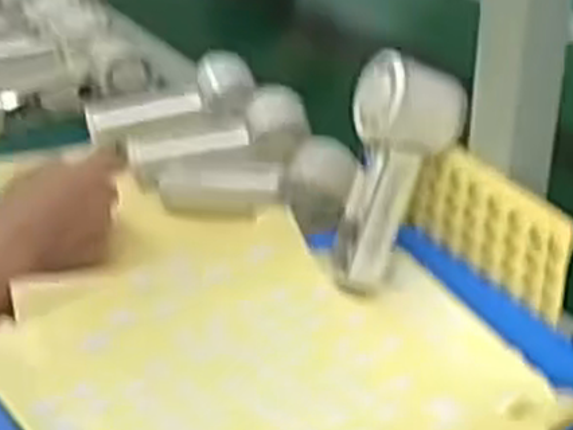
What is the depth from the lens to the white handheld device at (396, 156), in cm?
72.7
